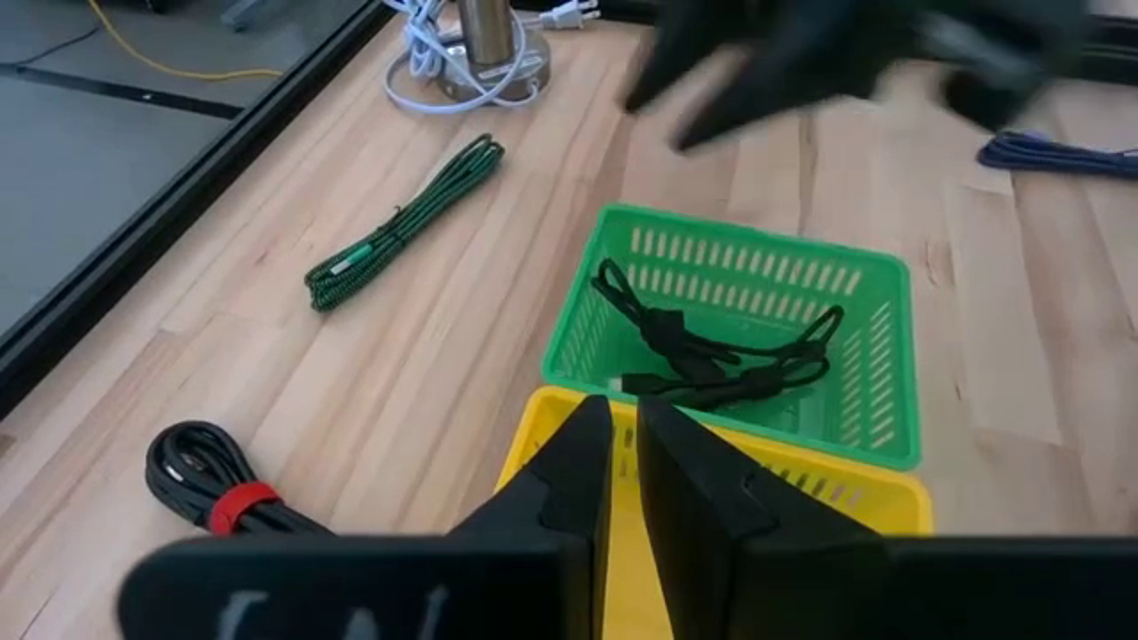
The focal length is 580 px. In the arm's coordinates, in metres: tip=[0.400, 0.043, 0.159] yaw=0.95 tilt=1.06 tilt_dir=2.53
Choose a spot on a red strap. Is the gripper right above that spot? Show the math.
Red strap: at (246, 495)
Going straight down, the gripper lands at: (604, 632)
Error right in the image ≈ -0.152 m
Error up in the image ≈ 0.047 m
Image right, in the arm's axes = (cos(yaw), sin(yaw)) = (cos(0.95), sin(0.95)) = (0.582, 0.813)
Image up, in the arm's axes = (-sin(yaw), cos(yaw)) = (-0.813, 0.582)
Move = error right × image right + error up × image up = -0.152 × (0.582, 0.813) + 0.047 × (-0.813, 0.582) = (-0.127, -0.096) m
Target = tip + move = (0.400, 0.043) + (-0.127, -0.096) = (0.273, -0.053) m
Distance to move = √((-0.127)² + (-0.096)²) = 0.159 m
Lined up (within 0.02 m)? 0.159 ≥ 0.02, so no
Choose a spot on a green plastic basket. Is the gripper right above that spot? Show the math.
Green plastic basket: at (753, 281)
Going straight down, the gripper lands at: (604, 632)
Error right in the image ≈ 0.084 m
Error up in the image ≈ 0.160 m
Image right, in the arm's axes = (cos(yaw), sin(yaw)) = (cos(0.95), sin(0.95)) = (0.582, 0.813)
Image up, in the arm's axes = (-sin(yaw), cos(yaw)) = (-0.813, 0.582)
Move = error right × image right + error up × image up = 0.084 × (0.582, 0.813) + 0.160 × (-0.813, 0.582) = (-0.081, 0.161) m
Target = tip + move = (0.400, 0.043) + (-0.081, 0.161) = (0.319, 0.204) m
Distance to move = √((-0.081)² + 0.161²) = 0.180 m
Lined up (within 0.02 m)? 0.180 ≥ 0.02, so no
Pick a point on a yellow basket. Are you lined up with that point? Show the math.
Yellow basket: at (879, 496)
Going straight down, the gripper lands at: (604, 632)
Error right in the image ≈ 0.104 m
Error up in the image ≈ 0.035 m
Image right, in the arm's axes = (cos(yaw), sin(yaw)) = (cos(0.95), sin(0.95)) = (0.582, 0.813)
Image up, in the arm's axes = (-sin(yaw), cos(yaw)) = (-0.813, 0.582)
Move = error right × image right + error up × image up = 0.104 × (0.582, 0.813) + 0.035 × (-0.813, 0.582) = (0.032, 0.105) m
Target = tip + move = (0.400, 0.043) + (0.032, 0.105) = (0.432, 0.148) m
Distance to move = √(0.032² + 0.105²) = 0.110 m
Lined up (within 0.02 m)? 0.110 ≥ 0.02, so no
